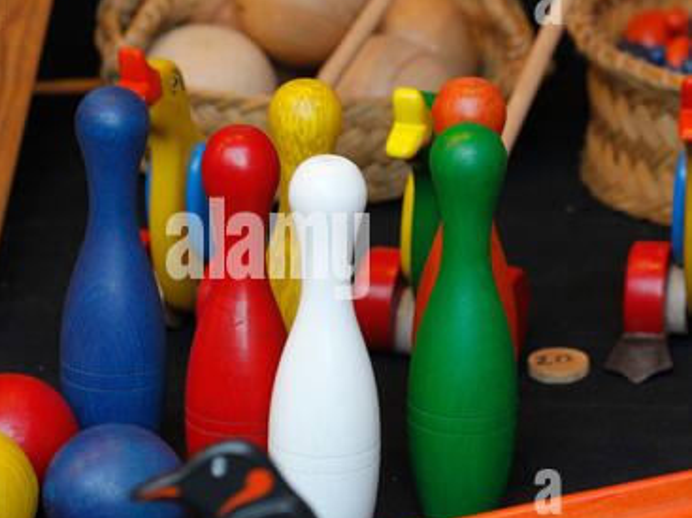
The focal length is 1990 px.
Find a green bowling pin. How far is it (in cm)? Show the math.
Position in the image: (464, 341)
Edges: (457, 515), (468, 123)
Apparent span = √((468 − 457)² + (515 − 123)²) = 392 px
Actual span ≈ 18.3 cm
Distance = focal length × actual span / apparent span = 1990 × 18.3 / 392 = 92.9 cm
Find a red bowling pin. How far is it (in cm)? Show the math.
Position in the image: (234, 300)
Edges: (227, 439), (246, 127)
Apparent span = √((246 − 227)² + (439 − 127)²) = 313 px
Actual span ≈ 14.8 cm
Distance = focal length × actual span / apparent span = 1990 × 14.8 / 313 = 94.1 cm
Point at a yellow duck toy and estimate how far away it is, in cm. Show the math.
Position in the image: (166, 170)
Edges: (155, 59), (185, 311)
Apparent span = √((185 − 155)² + (311 − 59)²) = 254 px
Actual span ≈ 14.7 cm
Distance = focal length × actual span / apparent span = 1990 × 14.7 / 254 = 115.2 cm
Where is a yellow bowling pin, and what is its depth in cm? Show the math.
Position in the image: (296, 145)
Edges: (285, 324), (308, 80)
Apparent span = √((308 − 285)² + (324 − 80)²) = 245 px
Actual span ≈ 12.2 cm
Distance = focal length × actual span / apparent span = 1990 × 12.2 / 245 = 99.1 cm
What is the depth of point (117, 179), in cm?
97.7
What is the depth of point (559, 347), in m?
1.165
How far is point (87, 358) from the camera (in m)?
0.984
